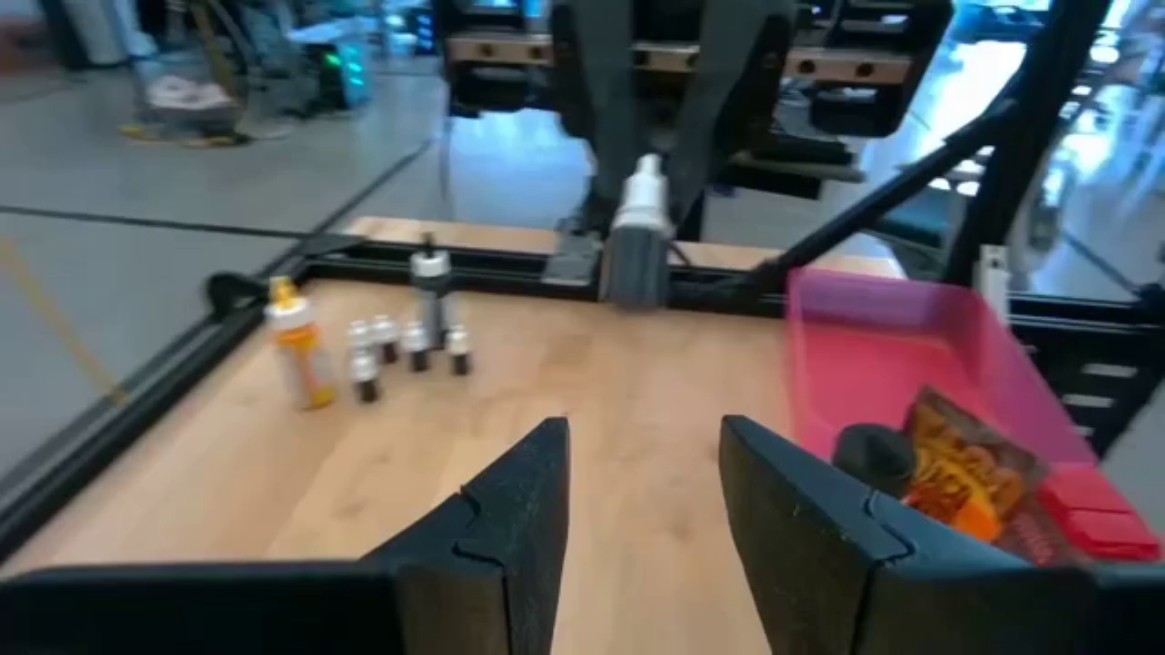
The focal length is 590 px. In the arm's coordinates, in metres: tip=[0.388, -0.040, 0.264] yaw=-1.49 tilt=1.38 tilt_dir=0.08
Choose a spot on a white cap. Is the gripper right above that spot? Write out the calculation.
White cap: pixel (459, 337)
Spot straight below the gripper: below the image
Error right in the image ≈ -0.119 m
Error up in the image ≈ 0.372 m
Image right, in the arm's axes = (cos(yaw), sin(yaw)) = (cos(-1.49), sin(-1.49)) = (0.081, -0.997)
Image up, in the arm's axes = (-sin(yaw), cos(yaw)) = (0.997, 0.081)
Move = error right × image right + error up × image up = -0.119 × (0.081, -0.997) + 0.372 × (0.997, 0.081) = (0.361, 0.149) m
Goal = tip + move = (0.388, -0.040) + (0.361, 0.149) = (0.749, 0.109) m
Length of the move = √(0.361² + 0.149²) = 0.391 m
Lined up (within 0.02 m)? 0.391 ≥ 0.02, so no
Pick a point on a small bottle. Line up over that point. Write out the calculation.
Small bottle: pixel (310, 379)
Spot straight below the gripper: below the image
Error right in the image ≈ -0.233 m
Error up in the image ≈ 0.314 m
Image right, in the arm's axes = (cos(yaw), sin(yaw)) = (cos(-1.49), sin(-1.49)) = (0.081, -0.997)
Image up, in the arm's axes = (-sin(yaw), cos(yaw)) = (0.997, 0.081)
Move = error right × image right + error up × image up = -0.233 × (0.081, -0.997) + 0.314 × (0.997, 0.081) = (0.294, 0.258) m
Goal = tip + move = (0.388, -0.040) + (0.294, 0.258) = (0.682, 0.218) m
Length of the move = √(0.294² + 0.258²) = 0.391 m
Already lined up (within 0.02 m)? 0.391 ≥ 0.02, so no
